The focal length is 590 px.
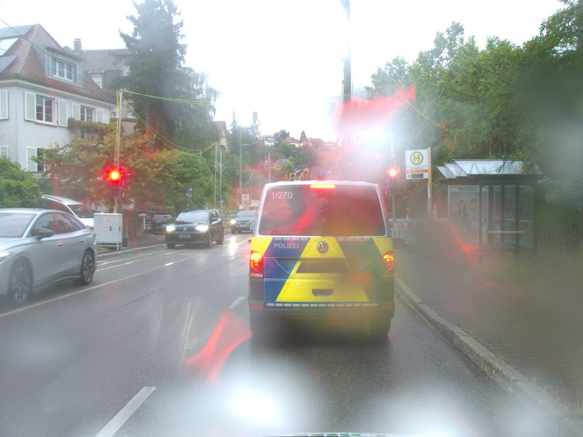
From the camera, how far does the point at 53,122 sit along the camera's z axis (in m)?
36.8

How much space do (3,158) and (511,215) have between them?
25.5m

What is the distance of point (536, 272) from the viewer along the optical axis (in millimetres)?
12088

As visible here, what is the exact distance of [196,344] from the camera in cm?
722

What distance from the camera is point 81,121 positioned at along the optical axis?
1487 inches

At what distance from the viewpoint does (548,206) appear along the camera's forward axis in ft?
72.4

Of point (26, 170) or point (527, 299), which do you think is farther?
point (26, 170)

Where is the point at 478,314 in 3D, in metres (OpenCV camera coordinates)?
(2.78, 1.36, 8.67)

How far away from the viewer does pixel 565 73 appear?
12260mm

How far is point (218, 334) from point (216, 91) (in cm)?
5891

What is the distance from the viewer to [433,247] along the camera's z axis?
18690mm

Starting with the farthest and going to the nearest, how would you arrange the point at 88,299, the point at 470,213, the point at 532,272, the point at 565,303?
1. the point at 470,213
2. the point at 532,272
3. the point at 88,299
4. the point at 565,303

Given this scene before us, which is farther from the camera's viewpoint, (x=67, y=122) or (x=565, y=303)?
(x=67, y=122)

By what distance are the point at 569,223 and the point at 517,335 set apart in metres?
17.6

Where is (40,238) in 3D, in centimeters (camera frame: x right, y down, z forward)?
(-436, 33, 1037)

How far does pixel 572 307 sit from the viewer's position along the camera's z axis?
9090 millimetres

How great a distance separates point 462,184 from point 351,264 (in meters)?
12.9

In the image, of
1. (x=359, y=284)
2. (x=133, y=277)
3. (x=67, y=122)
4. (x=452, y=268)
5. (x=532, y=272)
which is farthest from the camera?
(x=67, y=122)

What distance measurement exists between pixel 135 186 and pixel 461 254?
53.7 feet

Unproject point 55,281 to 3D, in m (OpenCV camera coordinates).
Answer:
(-4.27, 1.09, 10.77)

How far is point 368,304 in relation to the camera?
6.99 m

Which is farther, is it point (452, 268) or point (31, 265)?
point (452, 268)

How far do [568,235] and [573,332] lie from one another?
46.1ft
